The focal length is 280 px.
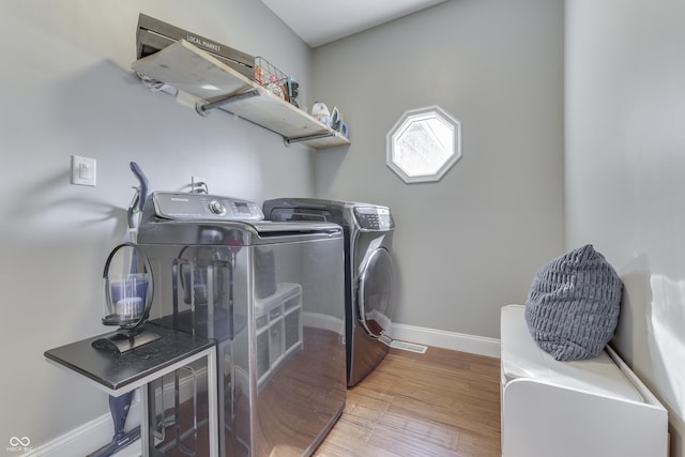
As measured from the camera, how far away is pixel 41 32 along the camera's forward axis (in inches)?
41.5

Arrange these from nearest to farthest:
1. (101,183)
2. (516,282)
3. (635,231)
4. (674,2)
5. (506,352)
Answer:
(674,2) < (635,231) < (506,352) < (101,183) < (516,282)

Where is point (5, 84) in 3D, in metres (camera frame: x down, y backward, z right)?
(-0.50, -0.97, -1.17)

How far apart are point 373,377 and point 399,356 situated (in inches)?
13.8

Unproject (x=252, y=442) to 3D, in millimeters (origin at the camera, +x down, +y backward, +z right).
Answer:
(645, -838, -272)

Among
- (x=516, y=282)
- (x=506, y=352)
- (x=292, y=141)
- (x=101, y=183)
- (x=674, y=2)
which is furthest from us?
(x=292, y=141)

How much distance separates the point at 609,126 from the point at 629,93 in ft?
0.62

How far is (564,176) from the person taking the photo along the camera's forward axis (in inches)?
70.6

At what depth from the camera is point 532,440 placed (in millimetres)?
781

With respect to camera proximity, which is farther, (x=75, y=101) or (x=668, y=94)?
(x=75, y=101)

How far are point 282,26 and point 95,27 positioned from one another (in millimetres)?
1481

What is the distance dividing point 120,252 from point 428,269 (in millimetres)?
1948

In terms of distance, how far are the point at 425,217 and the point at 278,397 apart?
1.68 metres

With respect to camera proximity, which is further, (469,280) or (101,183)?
(469,280)

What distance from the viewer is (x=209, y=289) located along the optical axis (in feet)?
2.93

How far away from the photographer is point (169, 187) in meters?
1.47

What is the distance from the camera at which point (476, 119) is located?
2051mm

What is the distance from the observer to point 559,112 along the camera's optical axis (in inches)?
71.9

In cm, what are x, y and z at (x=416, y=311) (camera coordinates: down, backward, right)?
(68, -225, 60)

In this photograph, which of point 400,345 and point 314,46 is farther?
point 314,46

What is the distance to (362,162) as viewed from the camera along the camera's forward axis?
8.09ft

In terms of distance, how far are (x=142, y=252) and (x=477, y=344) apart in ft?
7.04

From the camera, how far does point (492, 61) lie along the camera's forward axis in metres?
2.01
